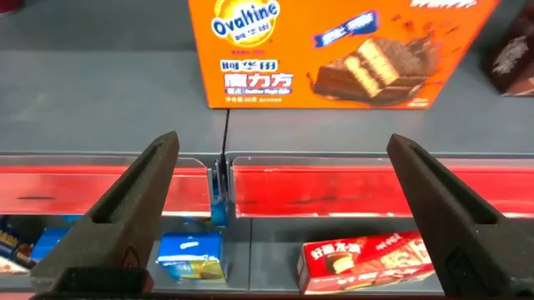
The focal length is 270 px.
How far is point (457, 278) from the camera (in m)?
0.078
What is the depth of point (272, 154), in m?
0.195
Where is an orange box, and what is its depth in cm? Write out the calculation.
Pixel: (334, 50)
Edges: (198, 55), (463, 55)
Size in pixels = 463 - 198 = 265 px
Real size ≈ 19.2 cm
Depth = focal length × real size / size in pixels = 270 × 19.2 / 265 = 19.6 cm
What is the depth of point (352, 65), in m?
0.201
